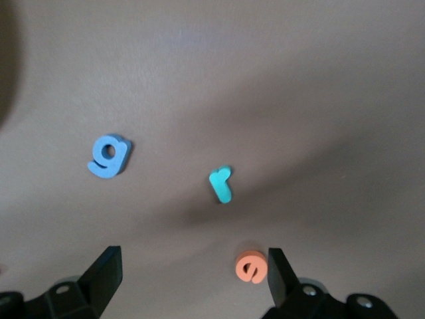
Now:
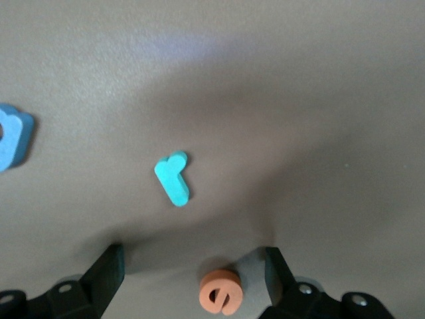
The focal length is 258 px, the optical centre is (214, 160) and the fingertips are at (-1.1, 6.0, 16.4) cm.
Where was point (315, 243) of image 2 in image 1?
[320, 232]
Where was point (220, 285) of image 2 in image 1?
[251, 260]
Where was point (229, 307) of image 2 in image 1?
[257, 277]
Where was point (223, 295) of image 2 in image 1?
[253, 268]
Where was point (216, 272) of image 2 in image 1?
[248, 251]
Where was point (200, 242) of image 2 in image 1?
[238, 228]
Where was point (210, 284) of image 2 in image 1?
[244, 259]
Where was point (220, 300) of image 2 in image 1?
[251, 271]
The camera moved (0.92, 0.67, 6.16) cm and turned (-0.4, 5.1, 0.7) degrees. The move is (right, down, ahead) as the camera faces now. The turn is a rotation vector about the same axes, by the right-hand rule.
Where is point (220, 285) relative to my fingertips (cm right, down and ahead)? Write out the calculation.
Match in image 1: (251, 260)
Lens distortion: small
Without the rotation = (251, 260) rotated by (0.4, -5.1, -0.7) degrees = (229, 257)
Shift in y = 257 - 285 = -28 px
Pixels from centre = 257 - 160 = 97 px
Depth = (focal length * move down - pixels from centre * move ahead) / shift = (258 * 0.67 - 97 * 6.16) / (-28) = (172.86 - 597.52) / (-28) = -424.66 / (-28) = 15.2 cm
Right of the camera = (x - centre x) * depth / focal length = (220 - 214) * 15.2 / 258 = 0.4 cm
Down from the camera = (y - centre y) * depth / focal length = (285 - 160) * 15.2 / 258 = 7.4 cm
Offset = (right, down, depth) - fingertips = (0.4, 7.4, 15.2) - (-1.1, 6.0, 16.4) = (1.5, 1.4, -1.2) cm
Would the fingertips close on that exact spot? maybe
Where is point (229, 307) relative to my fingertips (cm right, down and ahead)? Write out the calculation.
Match in image 1: (257, 277)
Lens distortion: small
Without the rotation = (257, 277) rotated by (0.4, -5.1, -0.7) degrees = (235, 273)
Shift in y = 273 - 307 = -34 px
Pixels from centre = 273 - 160 = 113 px
Depth = (focal length * move down - pixels from centre * move ahead) / shift = (258 * 0.67 - 113 * 6.16) / (-34) = (172.86 - 696.08) / (-34) = -523.22 / (-34) = 15.4 cm
Right of the camera = (x - centre x) * depth / focal length = (229 - 214) * 15.4 / 258 = 0.9 cm
Down from the camera = (y - centre y) * depth / focal length = (307 - 160) * 15.4 / 258 = 8.8 cm
Offset = (right, down, depth) - fingertips = (0.9, 8.8, 15.4) - (-1.1, 6.0, 16.4) = (2.0, 2.8, -1.0) cm
Would the fingertips close on that exact spot? no
